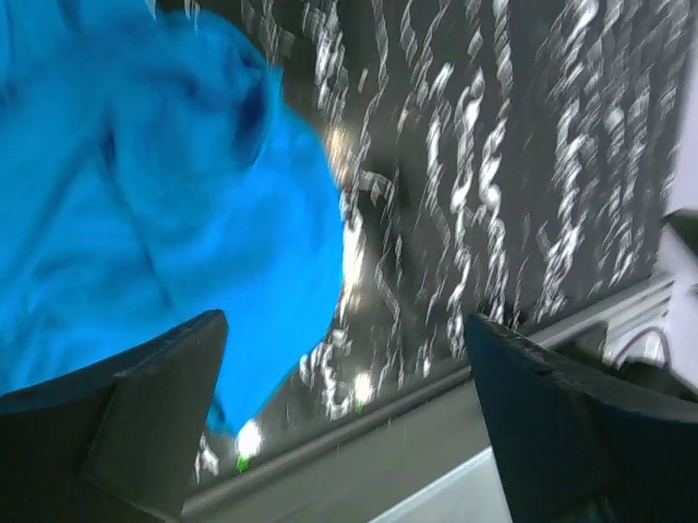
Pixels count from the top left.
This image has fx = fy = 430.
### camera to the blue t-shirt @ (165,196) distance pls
Its depth is about 25.6cm.

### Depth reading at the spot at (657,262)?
It's 67.9cm away.

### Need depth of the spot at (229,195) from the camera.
Maybe 27.5cm.

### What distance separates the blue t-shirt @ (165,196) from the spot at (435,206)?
Roughly 24.0cm in a straight line.

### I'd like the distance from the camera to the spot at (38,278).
It's 23.2cm away.

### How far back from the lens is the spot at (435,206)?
Estimated at 40.0cm.

